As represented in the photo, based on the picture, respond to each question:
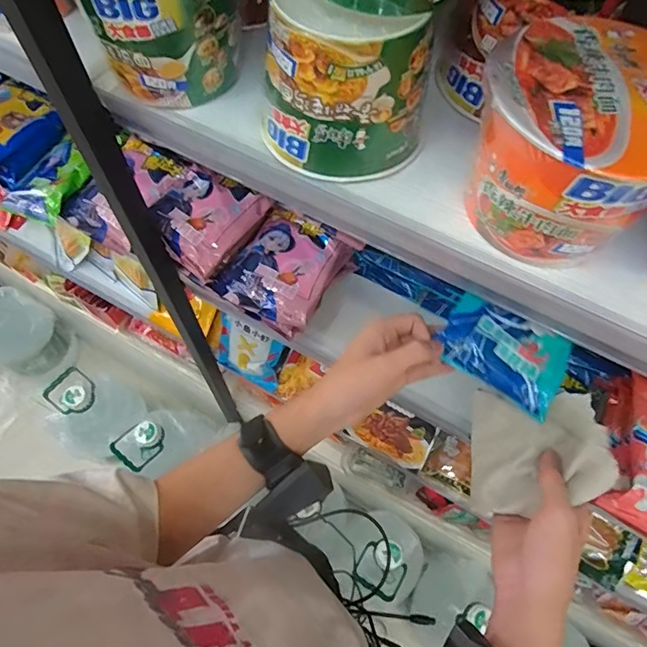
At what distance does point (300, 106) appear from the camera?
348 mm

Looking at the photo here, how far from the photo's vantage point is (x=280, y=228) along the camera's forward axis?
631mm

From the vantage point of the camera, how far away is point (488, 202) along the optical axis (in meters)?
0.339

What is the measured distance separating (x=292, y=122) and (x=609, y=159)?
219mm

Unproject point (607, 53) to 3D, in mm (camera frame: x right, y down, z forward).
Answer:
(182, -173, 302)

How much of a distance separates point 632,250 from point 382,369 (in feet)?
0.728

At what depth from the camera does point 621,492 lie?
473mm

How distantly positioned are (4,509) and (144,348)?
3.535ft

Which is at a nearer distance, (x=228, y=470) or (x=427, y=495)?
(x=228, y=470)

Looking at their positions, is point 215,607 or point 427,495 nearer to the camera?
point 215,607

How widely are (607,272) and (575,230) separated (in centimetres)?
9.4

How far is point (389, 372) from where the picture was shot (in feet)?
1.383

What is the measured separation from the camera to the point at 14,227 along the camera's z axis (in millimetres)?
1129

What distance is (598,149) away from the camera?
0.856 feet

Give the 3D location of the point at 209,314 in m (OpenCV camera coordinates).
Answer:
(-0.231, -0.019, 0.958)

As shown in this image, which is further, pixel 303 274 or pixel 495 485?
pixel 303 274

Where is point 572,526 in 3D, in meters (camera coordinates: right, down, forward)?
(0.206, 0.168, 0.389)

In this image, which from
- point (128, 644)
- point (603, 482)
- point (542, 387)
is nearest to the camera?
point (128, 644)

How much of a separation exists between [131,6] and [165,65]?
50mm

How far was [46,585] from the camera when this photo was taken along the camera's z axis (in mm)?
234

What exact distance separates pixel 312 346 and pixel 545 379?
306 mm

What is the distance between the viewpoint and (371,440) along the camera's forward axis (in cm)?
87.5

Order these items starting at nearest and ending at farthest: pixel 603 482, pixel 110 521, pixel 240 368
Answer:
pixel 110 521 → pixel 603 482 → pixel 240 368
